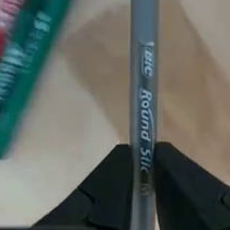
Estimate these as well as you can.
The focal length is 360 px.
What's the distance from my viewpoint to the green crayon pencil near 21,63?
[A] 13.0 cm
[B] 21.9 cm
A
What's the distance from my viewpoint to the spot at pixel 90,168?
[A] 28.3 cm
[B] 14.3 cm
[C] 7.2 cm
B
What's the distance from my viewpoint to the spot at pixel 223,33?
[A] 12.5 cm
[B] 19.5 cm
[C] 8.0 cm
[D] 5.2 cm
A
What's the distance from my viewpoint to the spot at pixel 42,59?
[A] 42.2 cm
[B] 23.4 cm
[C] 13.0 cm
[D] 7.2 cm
C
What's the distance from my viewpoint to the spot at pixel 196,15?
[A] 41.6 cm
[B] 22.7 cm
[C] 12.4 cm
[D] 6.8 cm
C
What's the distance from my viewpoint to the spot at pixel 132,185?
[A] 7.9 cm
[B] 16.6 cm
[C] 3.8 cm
A
